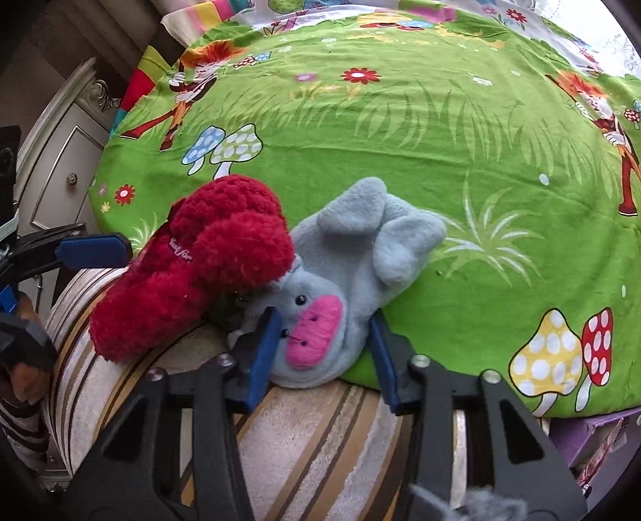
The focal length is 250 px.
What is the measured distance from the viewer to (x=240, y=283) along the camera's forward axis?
0.089 meters

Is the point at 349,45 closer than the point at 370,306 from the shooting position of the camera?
No

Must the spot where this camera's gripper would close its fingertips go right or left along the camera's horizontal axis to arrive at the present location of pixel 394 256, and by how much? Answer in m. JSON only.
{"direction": "right", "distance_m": 0.030}

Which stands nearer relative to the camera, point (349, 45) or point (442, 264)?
point (442, 264)

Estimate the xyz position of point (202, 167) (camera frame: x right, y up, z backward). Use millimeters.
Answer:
(-114, 76, -201)

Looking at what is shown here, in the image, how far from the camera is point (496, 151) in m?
0.139

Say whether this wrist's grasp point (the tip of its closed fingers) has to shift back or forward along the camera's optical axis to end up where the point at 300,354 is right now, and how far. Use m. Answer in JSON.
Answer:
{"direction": "back", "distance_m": 0.026}

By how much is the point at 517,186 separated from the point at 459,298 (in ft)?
0.303

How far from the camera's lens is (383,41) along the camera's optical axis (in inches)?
8.73

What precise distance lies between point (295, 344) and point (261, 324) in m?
0.019

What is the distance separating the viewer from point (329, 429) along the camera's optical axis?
8.8cm

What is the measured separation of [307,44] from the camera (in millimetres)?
253

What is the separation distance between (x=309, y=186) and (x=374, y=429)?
0.149 meters

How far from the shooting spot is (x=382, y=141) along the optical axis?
0.534 feet

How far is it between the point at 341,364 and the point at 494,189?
0.142 m

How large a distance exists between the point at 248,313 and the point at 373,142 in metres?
0.140

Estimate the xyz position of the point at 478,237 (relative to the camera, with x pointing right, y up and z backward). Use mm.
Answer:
(91, 7, -125)

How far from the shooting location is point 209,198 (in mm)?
94

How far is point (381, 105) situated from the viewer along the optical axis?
0.176 m

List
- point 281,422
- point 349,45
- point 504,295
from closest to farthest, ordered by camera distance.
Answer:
1. point 281,422
2. point 504,295
3. point 349,45

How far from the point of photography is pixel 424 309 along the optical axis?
0.397 ft

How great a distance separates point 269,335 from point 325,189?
0.101 meters

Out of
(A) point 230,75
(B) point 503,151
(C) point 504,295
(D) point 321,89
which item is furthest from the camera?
(A) point 230,75

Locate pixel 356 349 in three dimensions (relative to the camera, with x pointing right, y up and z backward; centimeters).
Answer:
(1.6, -4.8, -11.1)

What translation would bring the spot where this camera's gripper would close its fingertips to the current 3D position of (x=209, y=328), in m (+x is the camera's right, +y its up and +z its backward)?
(-0.074, -0.013, -0.010)

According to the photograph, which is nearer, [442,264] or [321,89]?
[442,264]

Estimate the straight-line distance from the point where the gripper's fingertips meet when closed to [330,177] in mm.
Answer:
91
